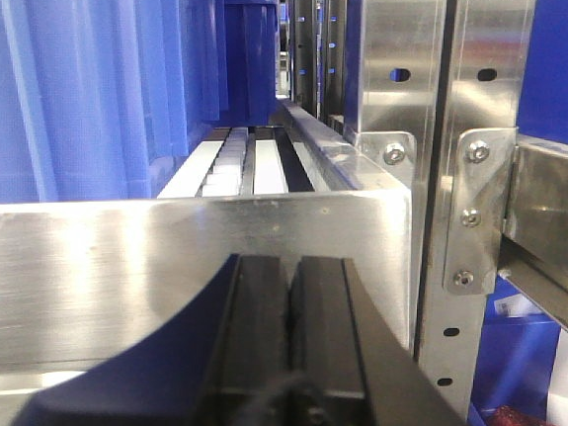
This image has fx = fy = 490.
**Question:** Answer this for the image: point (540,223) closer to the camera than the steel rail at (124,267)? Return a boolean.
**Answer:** false

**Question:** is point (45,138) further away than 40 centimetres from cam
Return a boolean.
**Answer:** false

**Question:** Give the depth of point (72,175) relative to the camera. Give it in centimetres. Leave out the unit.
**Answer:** 19.2

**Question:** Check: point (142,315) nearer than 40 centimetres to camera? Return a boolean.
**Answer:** true

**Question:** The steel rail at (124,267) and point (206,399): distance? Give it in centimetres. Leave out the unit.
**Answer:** 12.4

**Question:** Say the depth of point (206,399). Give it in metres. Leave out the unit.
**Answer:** 0.063

